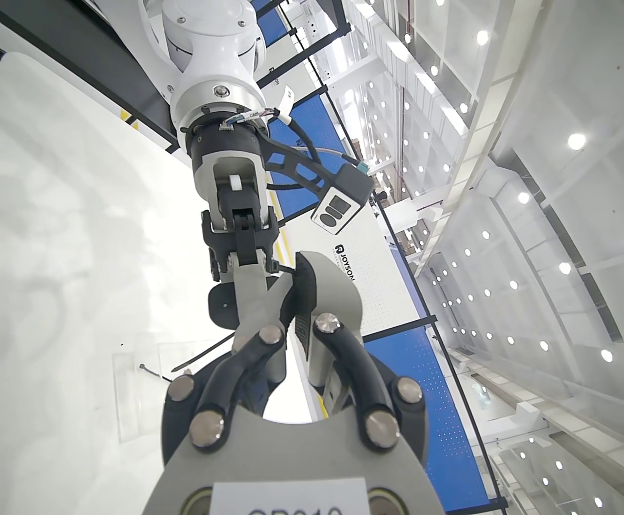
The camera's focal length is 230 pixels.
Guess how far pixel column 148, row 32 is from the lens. I'd estimate 17.4 cm.
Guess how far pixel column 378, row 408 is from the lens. I'd estimate 5.7 cm.
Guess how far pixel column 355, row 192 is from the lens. I'd estimate 19.9 cm.
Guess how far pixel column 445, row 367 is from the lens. I'd estimate 136.9 cm.
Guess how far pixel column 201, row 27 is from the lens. I'd estimate 17.1 cm.
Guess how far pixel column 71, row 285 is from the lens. I'd estimate 23.3 cm.
